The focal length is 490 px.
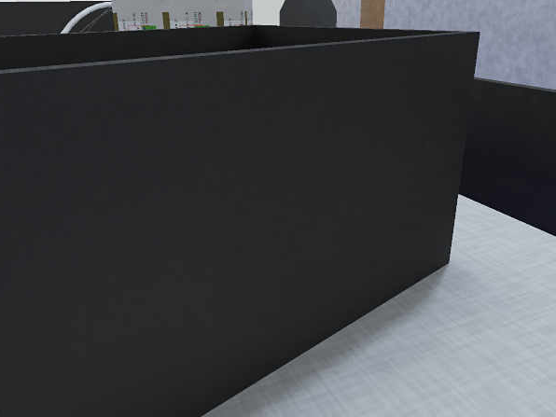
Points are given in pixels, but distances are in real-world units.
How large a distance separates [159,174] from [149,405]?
136 mm

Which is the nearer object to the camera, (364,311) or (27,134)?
(27,134)

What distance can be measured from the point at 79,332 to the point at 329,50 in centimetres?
21.2

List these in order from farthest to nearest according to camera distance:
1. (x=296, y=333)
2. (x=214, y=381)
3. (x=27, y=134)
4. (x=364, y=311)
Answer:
(x=364, y=311)
(x=296, y=333)
(x=214, y=381)
(x=27, y=134)

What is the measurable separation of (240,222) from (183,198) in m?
0.044

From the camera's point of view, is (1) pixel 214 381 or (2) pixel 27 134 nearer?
(2) pixel 27 134

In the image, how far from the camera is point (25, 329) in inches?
8.76

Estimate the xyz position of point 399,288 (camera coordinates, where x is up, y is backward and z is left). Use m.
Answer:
(-0.072, -0.443, -0.110)

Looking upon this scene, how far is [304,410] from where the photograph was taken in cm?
31.9

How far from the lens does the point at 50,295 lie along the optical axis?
0.226 meters

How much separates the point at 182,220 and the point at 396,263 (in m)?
0.227

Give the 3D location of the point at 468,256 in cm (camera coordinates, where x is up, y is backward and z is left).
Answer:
(-4.9, -50.9, -19.8)

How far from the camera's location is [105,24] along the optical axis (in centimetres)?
131.4

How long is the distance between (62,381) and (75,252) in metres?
0.067

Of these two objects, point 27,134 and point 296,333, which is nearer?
point 27,134

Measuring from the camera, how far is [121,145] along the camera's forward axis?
8.99 inches

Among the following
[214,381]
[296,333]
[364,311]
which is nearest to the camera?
[214,381]

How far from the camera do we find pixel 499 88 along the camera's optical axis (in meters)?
0.777

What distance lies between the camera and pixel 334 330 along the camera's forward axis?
1.282 ft

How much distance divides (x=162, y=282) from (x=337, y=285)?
0.155m

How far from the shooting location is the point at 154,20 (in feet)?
2.460

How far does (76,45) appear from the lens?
1.558 feet

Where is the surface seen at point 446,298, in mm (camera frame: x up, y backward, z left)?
(-80, -436, -149)
